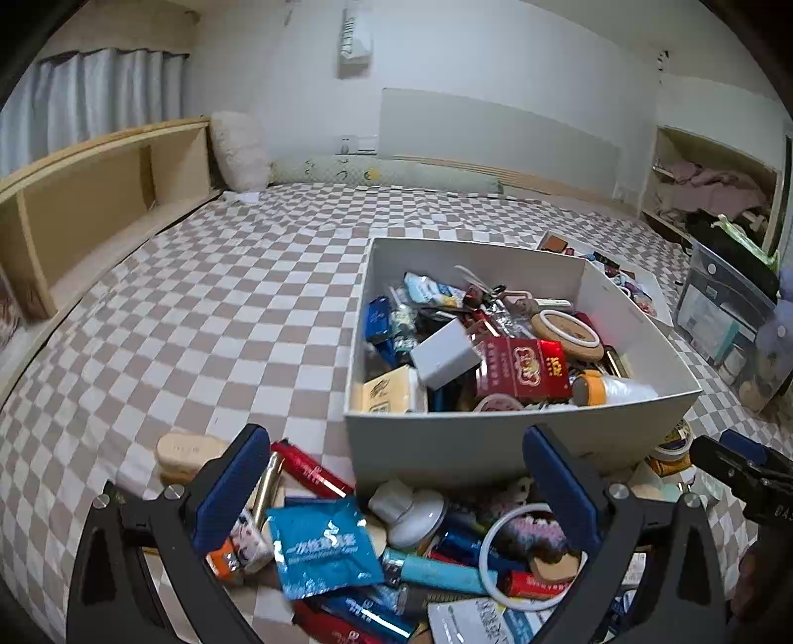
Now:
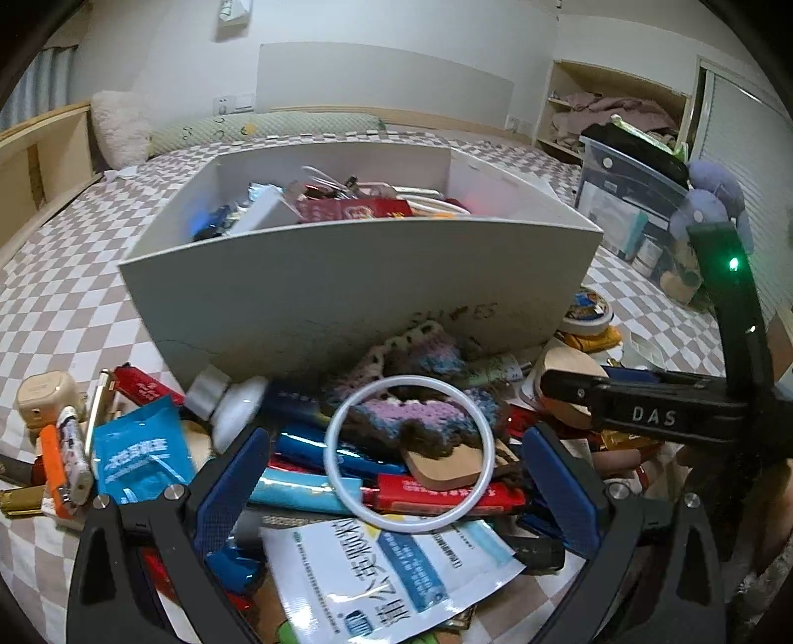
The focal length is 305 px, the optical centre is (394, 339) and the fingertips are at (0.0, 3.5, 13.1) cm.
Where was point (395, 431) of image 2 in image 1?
[529, 544]
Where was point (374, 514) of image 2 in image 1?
[503, 597]
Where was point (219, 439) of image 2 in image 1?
[399, 537]
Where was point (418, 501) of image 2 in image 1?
[533, 591]
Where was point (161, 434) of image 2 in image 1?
[349, 529]
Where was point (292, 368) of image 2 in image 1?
[455, 484]
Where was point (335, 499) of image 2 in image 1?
[479, 584]
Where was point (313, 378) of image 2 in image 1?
[472, 494]
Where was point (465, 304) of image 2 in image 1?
[592, 450]
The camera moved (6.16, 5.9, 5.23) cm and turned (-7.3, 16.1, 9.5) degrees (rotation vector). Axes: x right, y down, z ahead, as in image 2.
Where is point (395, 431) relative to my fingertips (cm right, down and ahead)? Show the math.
In image 1: (529, 544)
Lens distortion: too large to triangulate
Depth ≈ 13.9 cm
Right of the camera = (x − centre x) × depth ÷ focal length = (395 − 394) × 13.9 ÷ 305 = 0.0 cm
Down from the camera = (y − centre y) × depth ÷ focal length = (431 − 339) × 13.9 ÷ 305 = 4.2 cm
From the fingertips = (right, down, depth) − fingertips = (0.0, 4.2, 13.9) − (0.0, 3.5, 13.1) = (0.0, 0.7, 0.8) cm
Is that point where the fingertips would close? maybe
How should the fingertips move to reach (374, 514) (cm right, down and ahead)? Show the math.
In image 1: (503, 597)
Lens distortion: too large to triangulate
Depth ≈ 11.5 cm
Right of the camera ≈ -0.8 cm
Down from the camera ≈ 7.5 cm
From the fingertips = (right, down, depth) − fingertips = (-0.8, 7.5, 11.5) − (0.0, 3.5, 13.1) = (-0.8, 4.0, -1.6) cm
Is that point where the fingertips would close? no
